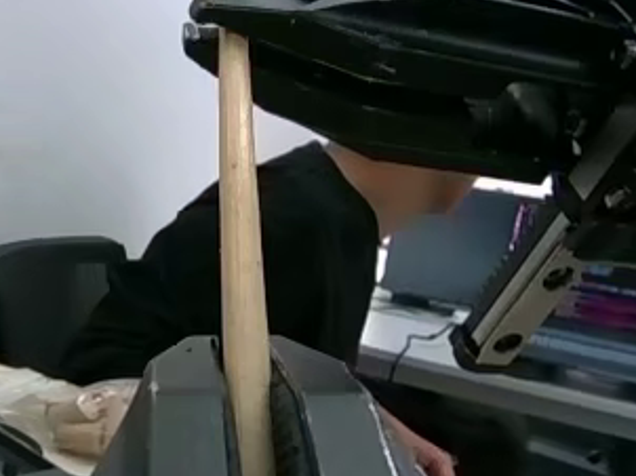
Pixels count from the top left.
Operator: If I'm looking through this camera, how far away is pixel (293, 100) (m)? Tell me briefly.
Robot: The distance from the camera to pixel (293, 100) is 0.136 meters.
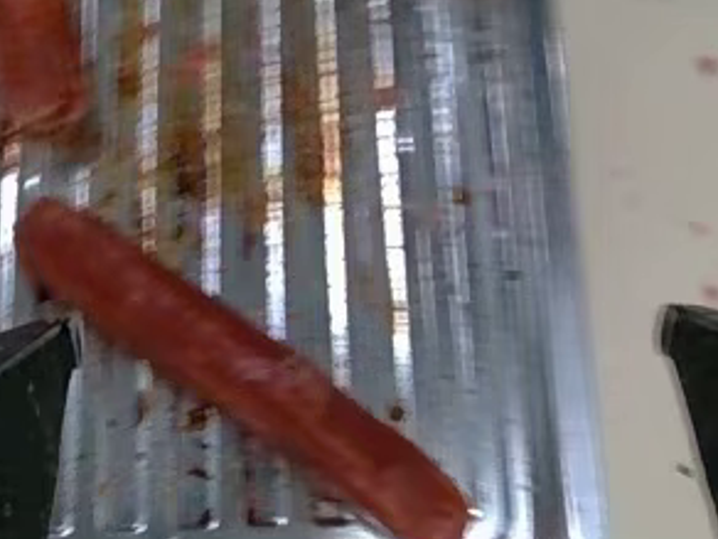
Operator: If I'm looking through this camera, how far away is pixel (146, 367) (m)? Tell me briefly.
Robot: The distance from the camera to pixel (146, 367) is 0.171 meters.
